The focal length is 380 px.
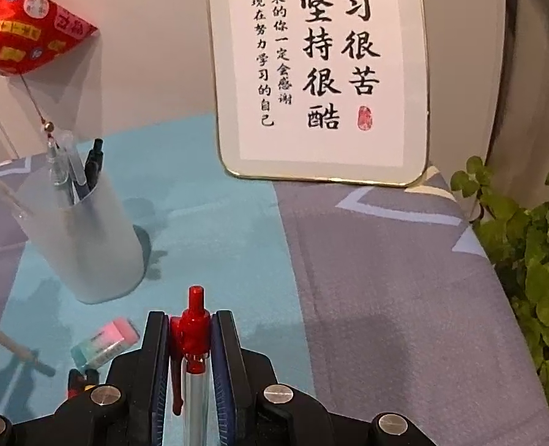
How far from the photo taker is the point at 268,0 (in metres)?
0.290

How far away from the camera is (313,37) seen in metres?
0.294

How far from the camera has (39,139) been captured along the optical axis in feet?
2.153

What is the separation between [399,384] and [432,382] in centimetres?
2.1

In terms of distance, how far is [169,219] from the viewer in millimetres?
325

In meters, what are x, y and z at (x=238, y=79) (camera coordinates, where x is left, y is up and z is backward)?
(0.028, 0.128, -0.322)

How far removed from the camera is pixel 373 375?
21.0cm

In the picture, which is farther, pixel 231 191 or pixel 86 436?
pixel 231 191

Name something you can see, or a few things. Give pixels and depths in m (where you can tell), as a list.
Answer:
- frosted pen cup (93, 238): 0.226 m
- red pen (193, 418)
- pink-and-green eraser (106, 341): 0.228 m
- framed calligraphy board (319, 51): 0.297 m

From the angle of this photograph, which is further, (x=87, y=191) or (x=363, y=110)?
(x=363, y=110)

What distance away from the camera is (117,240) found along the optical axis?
246mm

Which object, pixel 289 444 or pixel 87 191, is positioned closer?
pixel 289 444

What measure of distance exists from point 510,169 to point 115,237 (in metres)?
0.928

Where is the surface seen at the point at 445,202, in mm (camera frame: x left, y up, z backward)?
(-150, 18, -304)

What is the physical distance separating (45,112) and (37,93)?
0.045 metres

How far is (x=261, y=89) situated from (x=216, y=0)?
0.094 metres

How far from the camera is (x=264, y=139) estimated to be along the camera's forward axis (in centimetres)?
33.6

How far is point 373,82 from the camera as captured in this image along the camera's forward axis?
0.972ft
